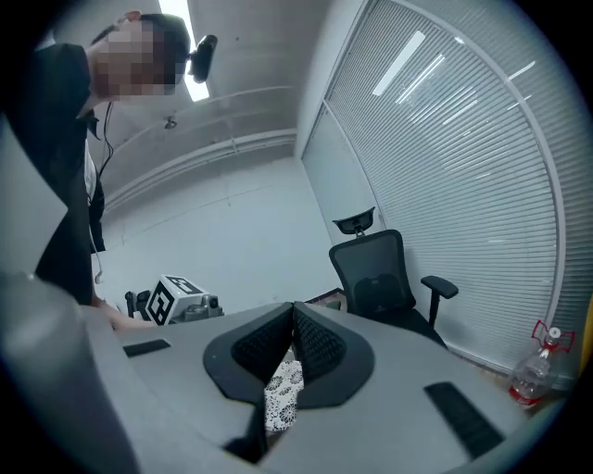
How far off is pixel <239, 289> from pixel <324, 157> in metres? Reply in plain English. -> About 2.3 m, straight-line.
quick check: pixel <167, 263> or pixel <375, 164> closer to cam? Reply in plain English. -> Pixel <375, 164>, it seems.
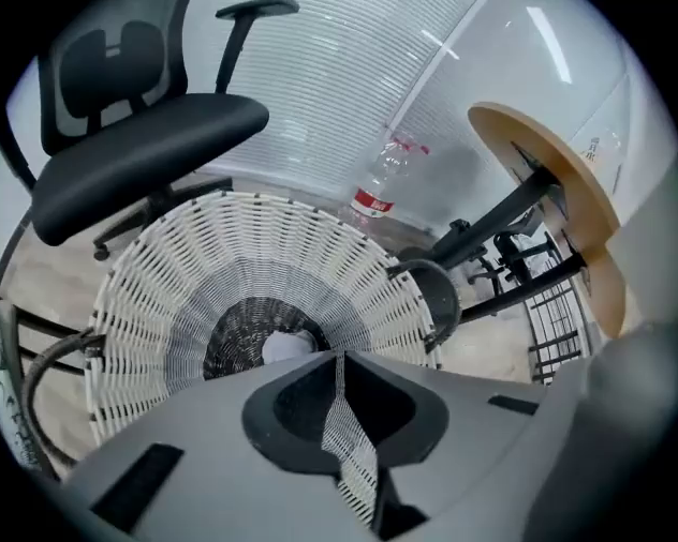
How far off is pixel <248, 229> from pixel <334, 286> in metres? Reply in plain English. -> About 0.2 m, straight-line.
quick check: pixel <202, 184> or pixel <319, 223> closer to cam? Reply in plain English. -> Pixel <319, 223>, it seems.
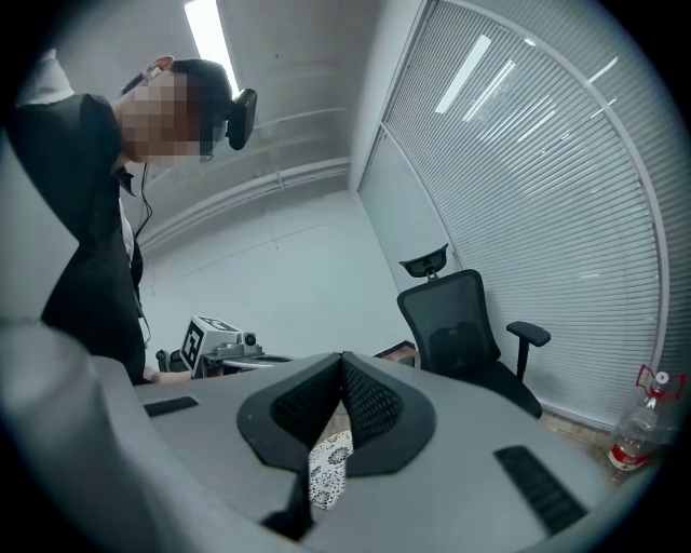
How far off is pixel <303, 229> from pixel <369, 352> in metres? Reply in plain English. -> About 2.0 m, straight-line.
quick check: pixel <351, 254> or pixel <409, 202> closer to cam? Reply in plain English. -> Pixel <409, 202>, it seems.
